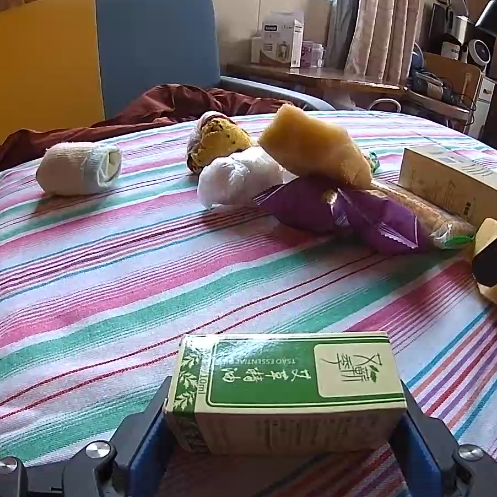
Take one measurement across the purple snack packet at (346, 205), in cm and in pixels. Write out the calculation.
Actual size: about 2.9 cm
Opposite edges: (339, 232), (351, 188)
Size in the image = sqrt((351 - 339)^2 + (232 - 188)^2) = 46 px
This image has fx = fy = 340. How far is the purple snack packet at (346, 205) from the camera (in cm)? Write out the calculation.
Depth = focal length * actual size / size in the image = 340 * 2.9 / 46 = 21.4 cm
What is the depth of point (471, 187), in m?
0.217
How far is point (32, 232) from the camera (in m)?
0.194
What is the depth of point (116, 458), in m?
0.070
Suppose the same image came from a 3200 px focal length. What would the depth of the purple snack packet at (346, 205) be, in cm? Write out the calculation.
Depth = focal length * actual size / size in the image = 3200 * 2.9 / 46 = 201.7 cm
